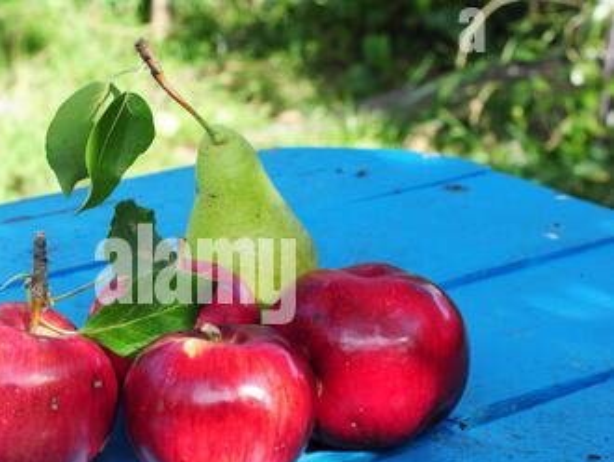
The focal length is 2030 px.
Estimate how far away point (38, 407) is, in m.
0.772
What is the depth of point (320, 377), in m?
0.813
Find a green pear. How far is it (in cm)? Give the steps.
Position in the image: (239, 207)
Edge pixels: (144, 40), (283, 285)
Size in pixels = √((283 − 144)² + (285 − 40)²) = 282 px
Physical size ≈ 12.3 cm
Distance from the camera = focal length × physical size / size in pixels = 2030 × 12.3 / 282 = 88.5 cm
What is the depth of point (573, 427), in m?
0.848
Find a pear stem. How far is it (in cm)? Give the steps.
Position in the image: (170, 90)
Edge pixels: (134, 43), (218, 142)
Size in pixels = √((218 − 134)² + (142 − 43)²) = 130 px
Physical size ≈ 5.0 cm
Distance from the camera = focal length × physical size / size in pixels = 2030 × 5.0 / 130 = 78.1 cm
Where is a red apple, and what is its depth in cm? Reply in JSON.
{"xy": [17, 395], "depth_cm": 77.0}
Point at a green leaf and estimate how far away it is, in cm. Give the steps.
Position in the image: (116, 144)
Edge pixels: (86, 209), (138, 95)
Size in pixels = √((138 − 86)² + (209 − 95)²) = 125 px
Physical size ≈ 5.0 cm
Distance from the camera = focal length × physical size / size in pixels = 2030 × 5.0 / 125 = 81.2 cm
